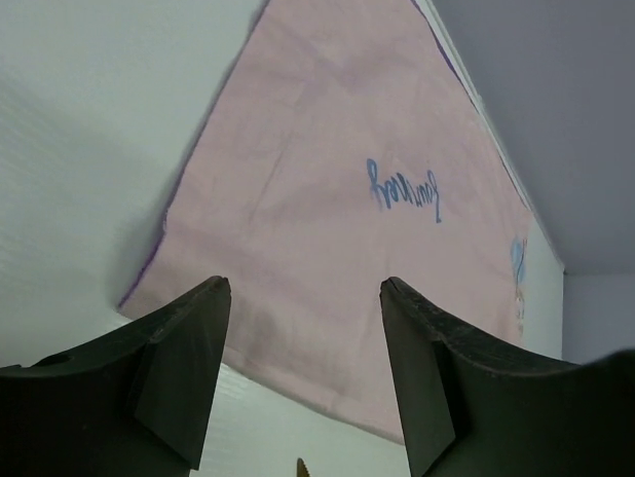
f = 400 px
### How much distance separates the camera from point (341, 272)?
29.1 cm

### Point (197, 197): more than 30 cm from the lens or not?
Nope

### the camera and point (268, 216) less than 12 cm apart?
Nope

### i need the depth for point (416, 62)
43.4 cm

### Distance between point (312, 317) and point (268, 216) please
7.2 cm

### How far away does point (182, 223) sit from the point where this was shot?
20.4 cm

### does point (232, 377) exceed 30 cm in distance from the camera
Nope

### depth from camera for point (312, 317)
26.3 cm

